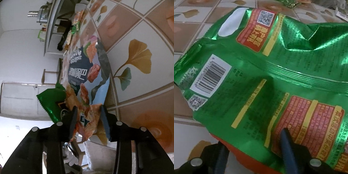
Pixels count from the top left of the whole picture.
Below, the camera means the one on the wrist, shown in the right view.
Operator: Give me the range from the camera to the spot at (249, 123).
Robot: 0.112 metres
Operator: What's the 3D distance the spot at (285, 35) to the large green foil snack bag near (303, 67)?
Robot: 0.044 metres
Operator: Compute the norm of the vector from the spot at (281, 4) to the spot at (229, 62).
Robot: 0.345 metres
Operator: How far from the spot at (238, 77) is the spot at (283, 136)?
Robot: 0.066 metres
